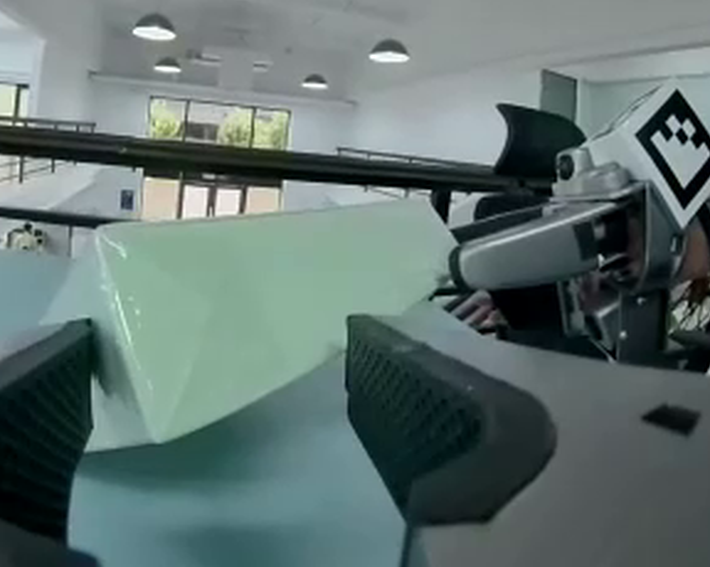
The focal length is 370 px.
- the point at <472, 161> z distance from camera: 543 centimeters.
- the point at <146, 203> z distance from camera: 655 centimeters.
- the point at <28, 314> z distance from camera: 44 centimeters.
